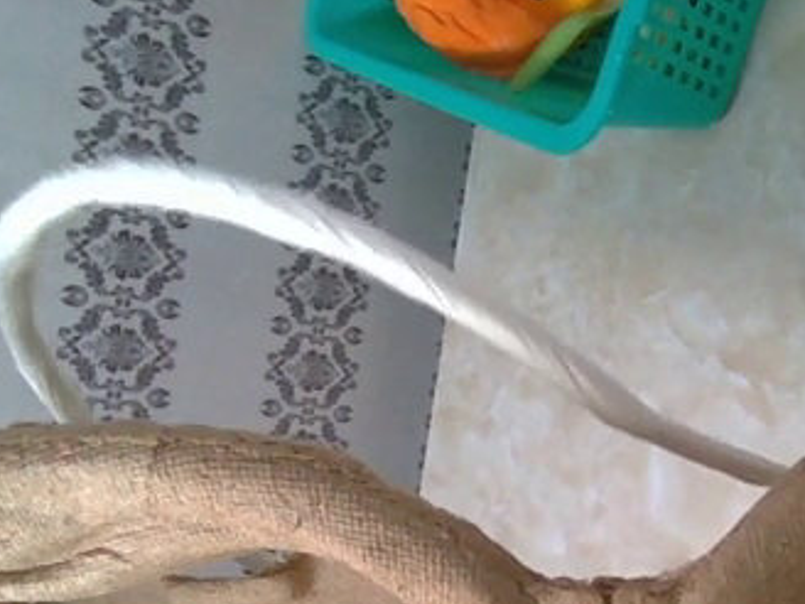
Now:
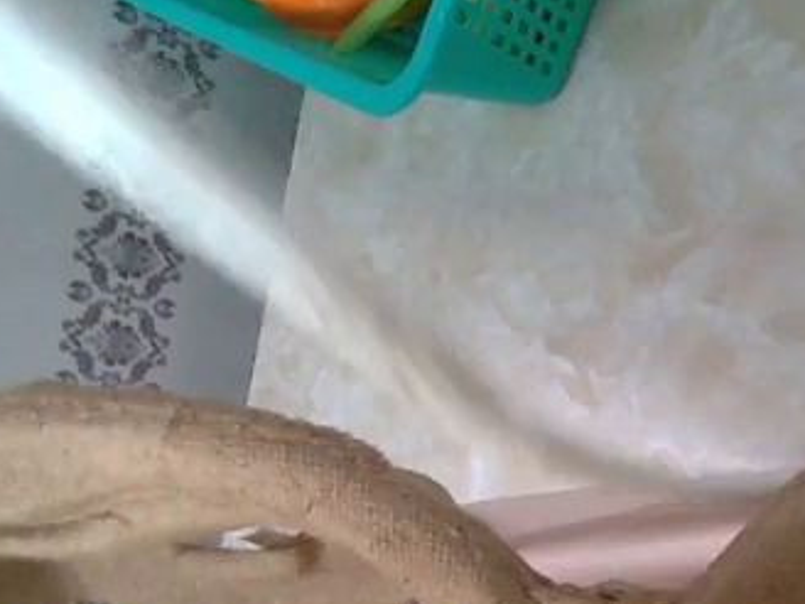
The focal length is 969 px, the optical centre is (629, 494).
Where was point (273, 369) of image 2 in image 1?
[454, 389]
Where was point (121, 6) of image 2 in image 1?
[310, 60]
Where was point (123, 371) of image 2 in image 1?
[319, 396]
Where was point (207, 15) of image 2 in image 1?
[388, 64]
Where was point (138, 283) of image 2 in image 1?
[330, 314]
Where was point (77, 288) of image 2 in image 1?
[278, 322]
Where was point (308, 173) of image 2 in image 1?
[480, 199]
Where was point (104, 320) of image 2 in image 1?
[302, 350]
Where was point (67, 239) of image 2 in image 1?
[270, 278]
